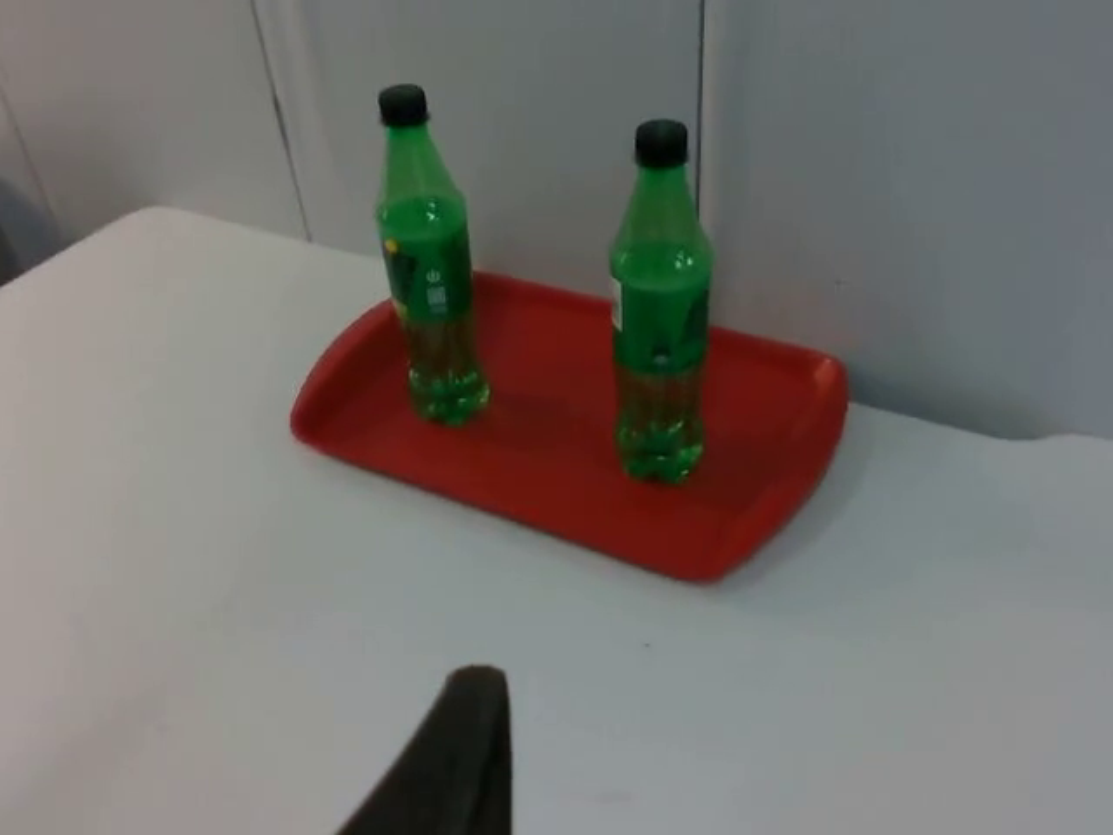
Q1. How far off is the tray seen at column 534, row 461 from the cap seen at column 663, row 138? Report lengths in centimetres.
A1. Approximately 24.6 centimetres

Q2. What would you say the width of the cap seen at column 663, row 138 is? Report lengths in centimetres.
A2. Approximately 2.9 centimetres

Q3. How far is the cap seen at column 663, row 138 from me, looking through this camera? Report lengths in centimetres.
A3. Approximately 58.7 centimetres

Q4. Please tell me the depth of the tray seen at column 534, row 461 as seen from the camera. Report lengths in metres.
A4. Approximately 0.736 metres

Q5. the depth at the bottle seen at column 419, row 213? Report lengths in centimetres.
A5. Approximately 67.4 centimetres

